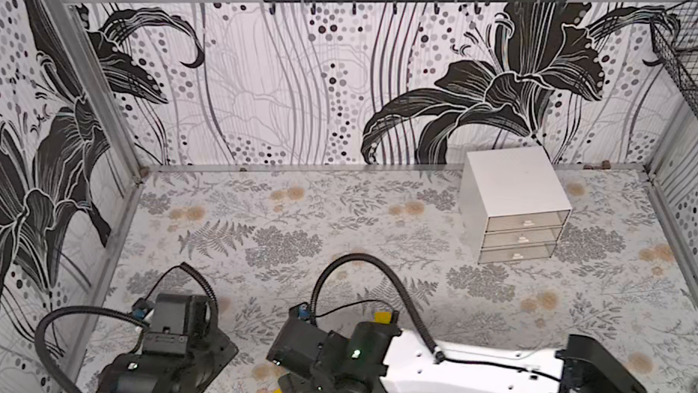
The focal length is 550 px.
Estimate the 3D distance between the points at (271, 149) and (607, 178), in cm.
75.4
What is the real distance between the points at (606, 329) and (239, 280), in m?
0.682
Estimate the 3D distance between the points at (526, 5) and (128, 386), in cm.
87.9
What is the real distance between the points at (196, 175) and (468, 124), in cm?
61.8
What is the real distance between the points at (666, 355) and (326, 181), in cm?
73.6
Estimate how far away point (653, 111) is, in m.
1.166
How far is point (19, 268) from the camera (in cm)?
87.3
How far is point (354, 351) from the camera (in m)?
0.601
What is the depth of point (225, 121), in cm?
118.1
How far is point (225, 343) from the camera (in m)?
0.741
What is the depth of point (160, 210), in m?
1.161
